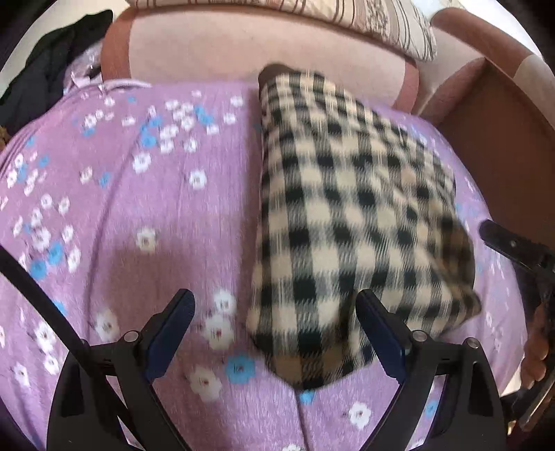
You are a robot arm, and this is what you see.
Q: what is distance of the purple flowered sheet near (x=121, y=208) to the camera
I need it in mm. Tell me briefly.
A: Measured from the camera, the purple flowered sheet near (x=121, y=208) is 162 millimetres away.
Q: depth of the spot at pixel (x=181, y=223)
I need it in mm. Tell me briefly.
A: Along the camera's viewing axis, the spot at pixel (x=181, y=223) is 172 millimetres out.
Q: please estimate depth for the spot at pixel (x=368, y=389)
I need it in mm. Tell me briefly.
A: Along the camera's viewing axis, the spot at pixel (x=368, y=389) is 134 millimetres out.
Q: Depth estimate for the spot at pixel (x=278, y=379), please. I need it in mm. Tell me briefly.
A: The spot at pixel (x=278, y=379) appears at a camera distance of 132 millimetres.
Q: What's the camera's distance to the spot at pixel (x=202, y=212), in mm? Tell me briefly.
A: The z-distance from the camera to the spot at pixel (x=202, y=212) is 181 millimetres.
